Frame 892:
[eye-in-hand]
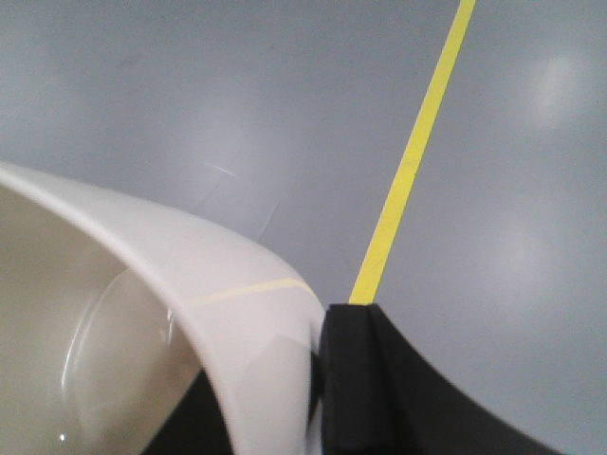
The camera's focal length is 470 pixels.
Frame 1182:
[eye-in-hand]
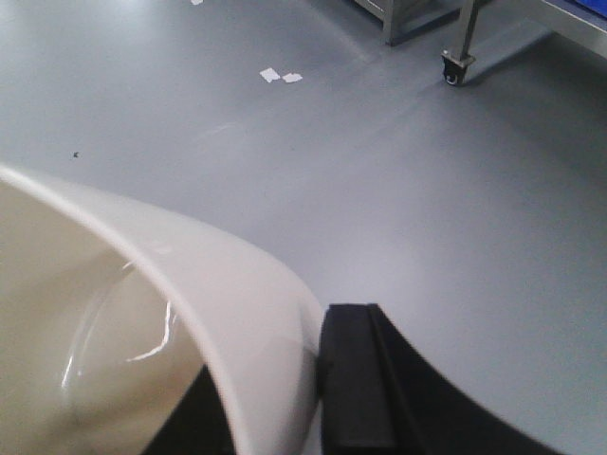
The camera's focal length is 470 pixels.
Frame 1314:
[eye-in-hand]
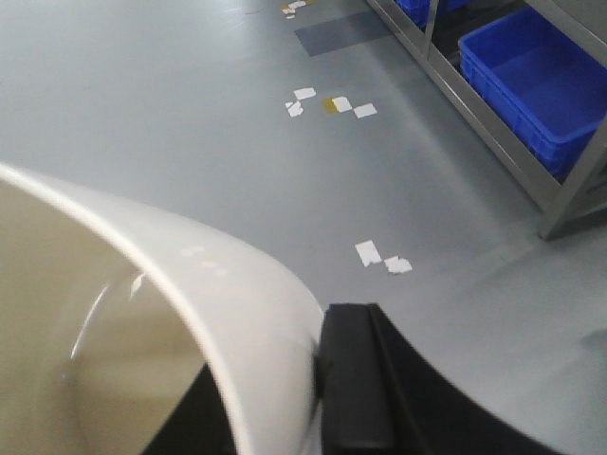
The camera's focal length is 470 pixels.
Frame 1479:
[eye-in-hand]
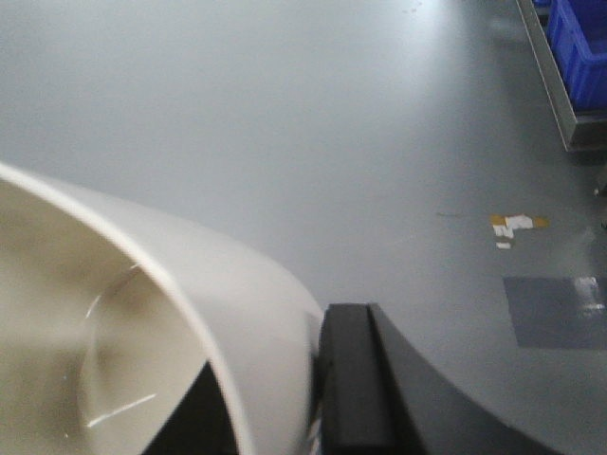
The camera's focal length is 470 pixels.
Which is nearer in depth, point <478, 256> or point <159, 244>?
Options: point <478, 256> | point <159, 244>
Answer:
point <159, 244>
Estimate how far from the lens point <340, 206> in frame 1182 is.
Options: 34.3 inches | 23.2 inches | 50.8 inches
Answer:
50.8 inches
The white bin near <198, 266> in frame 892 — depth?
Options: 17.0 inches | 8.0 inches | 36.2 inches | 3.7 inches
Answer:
3.7 inches
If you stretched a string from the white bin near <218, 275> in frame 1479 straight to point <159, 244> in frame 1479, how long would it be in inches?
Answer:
0.5 inches
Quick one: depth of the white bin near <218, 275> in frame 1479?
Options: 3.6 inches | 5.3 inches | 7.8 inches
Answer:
3.6 inches
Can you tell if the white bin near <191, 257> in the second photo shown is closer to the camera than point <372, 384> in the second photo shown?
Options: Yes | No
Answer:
No
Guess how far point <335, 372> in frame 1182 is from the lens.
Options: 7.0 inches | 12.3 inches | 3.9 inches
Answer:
3.9 inches
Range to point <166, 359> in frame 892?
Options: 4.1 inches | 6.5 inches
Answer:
6.5 inches
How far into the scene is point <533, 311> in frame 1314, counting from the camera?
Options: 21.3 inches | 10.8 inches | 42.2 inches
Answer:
42.2 inches
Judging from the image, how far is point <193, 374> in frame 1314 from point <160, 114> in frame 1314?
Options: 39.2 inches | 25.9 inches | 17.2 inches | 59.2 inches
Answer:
59.2 inches
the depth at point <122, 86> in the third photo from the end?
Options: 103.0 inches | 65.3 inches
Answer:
65.3 inches
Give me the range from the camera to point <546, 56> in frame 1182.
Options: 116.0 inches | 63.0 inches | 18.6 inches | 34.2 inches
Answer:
63.0 inches
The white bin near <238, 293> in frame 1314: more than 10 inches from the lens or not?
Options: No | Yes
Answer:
No
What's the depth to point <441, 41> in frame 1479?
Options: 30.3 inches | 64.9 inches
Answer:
64.9 inches
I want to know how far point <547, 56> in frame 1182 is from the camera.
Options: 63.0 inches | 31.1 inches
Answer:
63.0 inches
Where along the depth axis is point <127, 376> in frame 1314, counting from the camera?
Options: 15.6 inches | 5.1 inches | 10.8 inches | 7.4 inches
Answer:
7.4 inches
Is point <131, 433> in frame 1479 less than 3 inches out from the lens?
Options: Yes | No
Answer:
No
